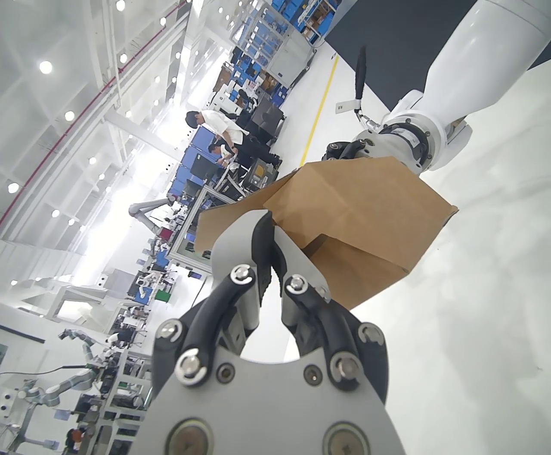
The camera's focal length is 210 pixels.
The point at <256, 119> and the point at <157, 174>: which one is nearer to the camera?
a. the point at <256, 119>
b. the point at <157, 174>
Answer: a
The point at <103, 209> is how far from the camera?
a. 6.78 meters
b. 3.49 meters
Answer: a
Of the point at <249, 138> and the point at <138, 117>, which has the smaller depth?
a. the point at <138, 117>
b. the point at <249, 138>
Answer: b
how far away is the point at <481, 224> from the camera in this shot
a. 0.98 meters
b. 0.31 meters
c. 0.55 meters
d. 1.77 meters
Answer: b
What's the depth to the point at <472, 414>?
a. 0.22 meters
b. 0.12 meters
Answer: a
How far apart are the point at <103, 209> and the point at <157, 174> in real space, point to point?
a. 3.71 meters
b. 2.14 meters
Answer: b
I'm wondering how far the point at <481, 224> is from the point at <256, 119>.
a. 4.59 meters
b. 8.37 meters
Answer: a
